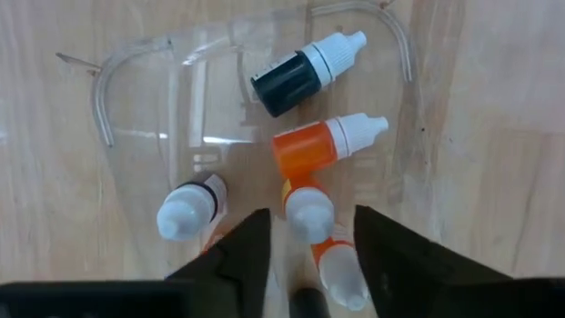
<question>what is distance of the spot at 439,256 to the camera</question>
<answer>2.6 inches.</answer>
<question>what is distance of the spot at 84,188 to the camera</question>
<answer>5.2 inches.</answer>
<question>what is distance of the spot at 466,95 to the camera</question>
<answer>5.2 inches.</answer>
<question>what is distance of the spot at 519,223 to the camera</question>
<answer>5.4 inches.</answer>
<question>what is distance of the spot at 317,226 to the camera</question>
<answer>3.8 inches.</answer>
